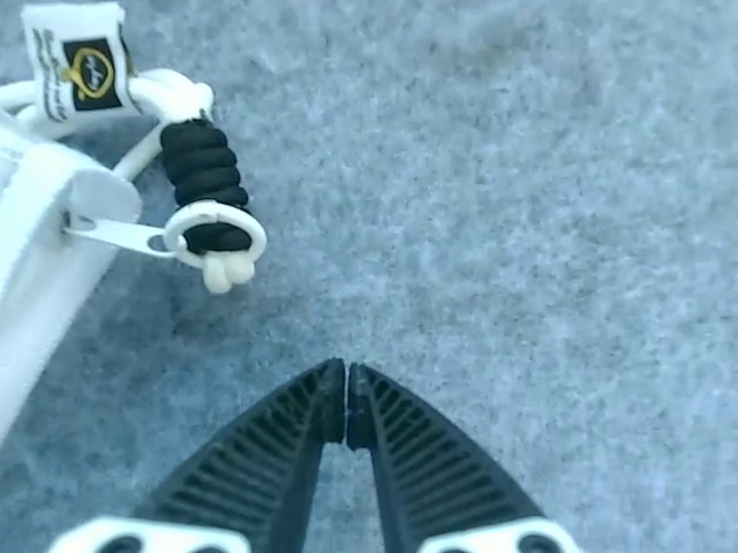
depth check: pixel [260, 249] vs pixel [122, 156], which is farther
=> Pixel [122, 156].
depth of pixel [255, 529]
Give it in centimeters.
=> 7.7 cm.
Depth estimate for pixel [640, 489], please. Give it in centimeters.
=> 12.5 cm.
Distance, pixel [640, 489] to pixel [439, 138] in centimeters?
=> 10.2 cm.
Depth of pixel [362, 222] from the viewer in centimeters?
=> 14.0 cm.
